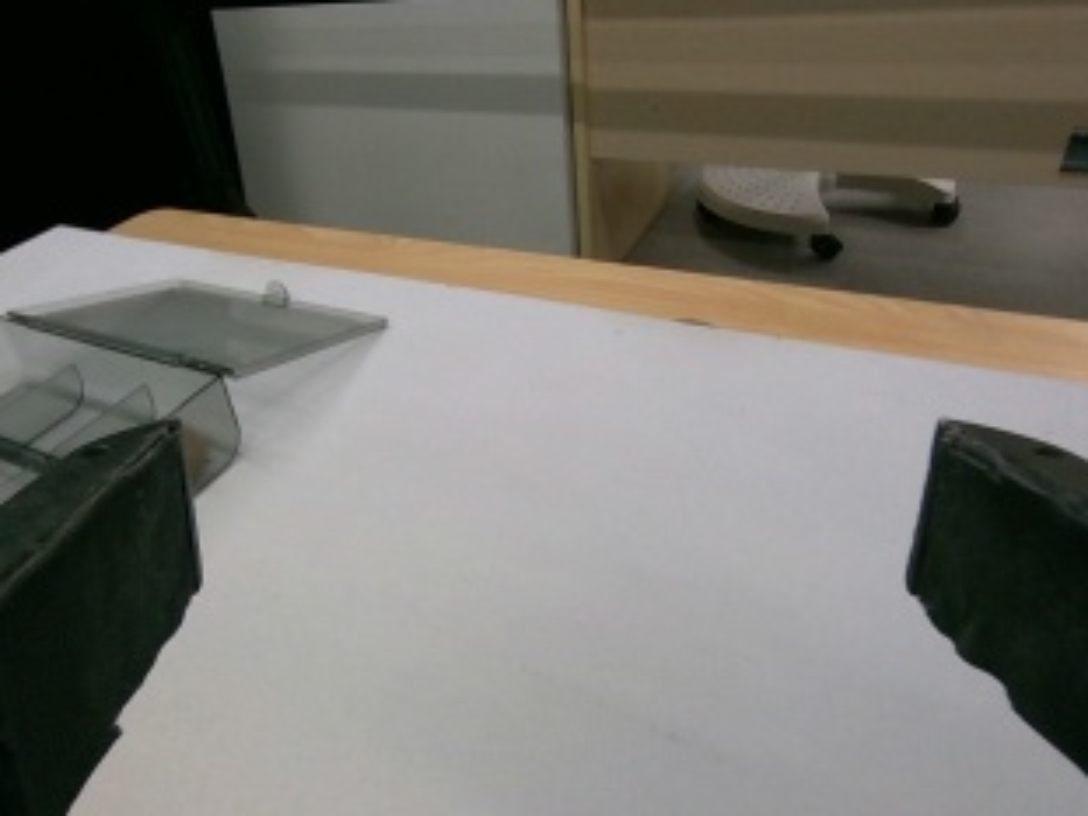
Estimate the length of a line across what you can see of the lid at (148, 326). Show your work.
Physical span: about 18.9 cm
Opposite edges: (15, 321), (361, 334)
Apparent span = sqrt((361 - 15)^2 + (334 - 321)^2) = 346 px
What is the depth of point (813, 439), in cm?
33.4
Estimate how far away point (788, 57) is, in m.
1.26
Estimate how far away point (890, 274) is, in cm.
161.8
